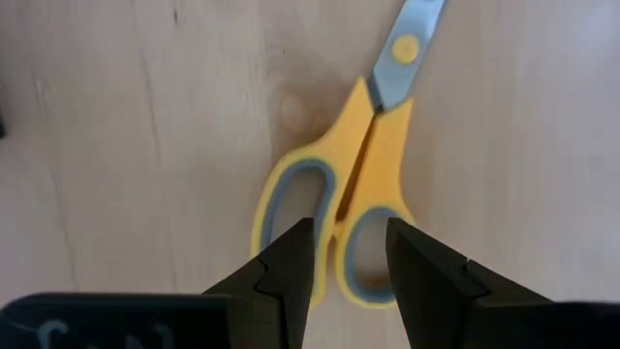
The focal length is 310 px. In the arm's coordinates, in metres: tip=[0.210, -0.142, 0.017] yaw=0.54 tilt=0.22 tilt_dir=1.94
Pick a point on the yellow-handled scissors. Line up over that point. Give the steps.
Yellow-handled scissors: pixel (340, 218)
Where the gripper would land: (337, 222)
Error right in the picture ≈ 0.001 m
Error up in the picture ≈ 0.000 m
Picture right, in the arm's axes = (cos(yaw), sin(yaw)) = (cos(0.54), sin(0.54)) = (0.858, 0.514)
Picture up, in the arm's axes = (-sin(yaw), cos(yaw)) = (-0.514, 0.858)
Move = error right · picture right + error up · picture up = 0.001 · (0.858, 0.514) + 0.000 · (-0.514, 0.858) = (0.001, 0.001) m
Goal = tip + move = (0.210, -0.142) + (0.001, 0.001) = (0.211, -0.141) m
Distance to move = √(0.001² + 0.001²) = 0.001 m
Lined up to begin with (within 0.02 m)? 0.001 < 0.02, so yes
